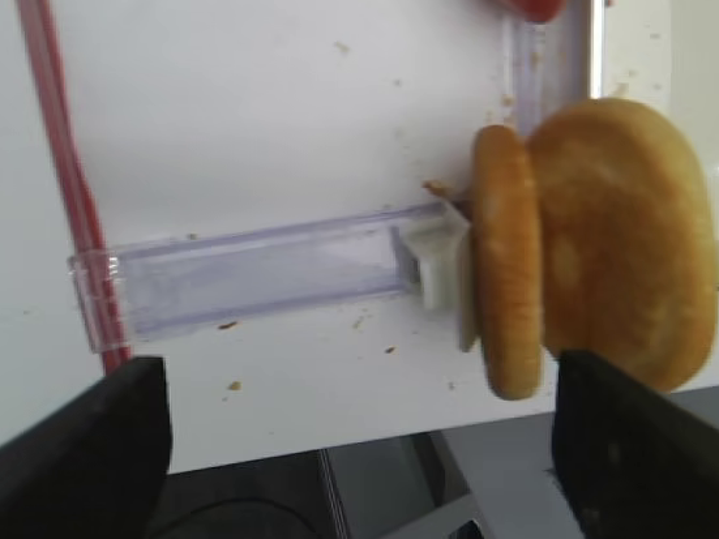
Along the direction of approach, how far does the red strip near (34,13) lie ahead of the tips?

Along where the gripper points, the separation between its tips and the red strip near (34,13) is 128 mm.

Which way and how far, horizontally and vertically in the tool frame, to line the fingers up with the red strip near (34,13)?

In the gripper frame, pointing the fingers straight at the red strip near (34,13) calls for a shift of 108 mm to the left and 66 mm up.

